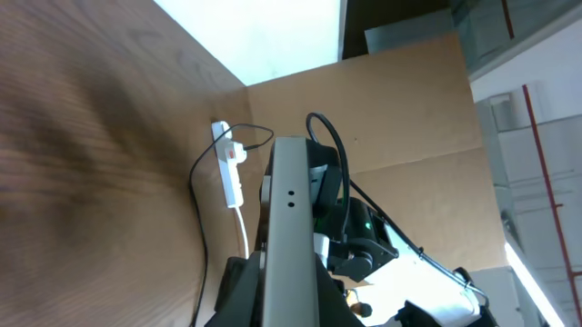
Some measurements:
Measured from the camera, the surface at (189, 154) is 56.5 centimetres away.
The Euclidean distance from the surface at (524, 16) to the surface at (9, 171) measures 308.6 centimetres.
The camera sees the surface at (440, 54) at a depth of 98.5 centimetres.
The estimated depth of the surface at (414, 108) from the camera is 100.4 centimetres.
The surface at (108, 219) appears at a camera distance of 33.3 centimetres.
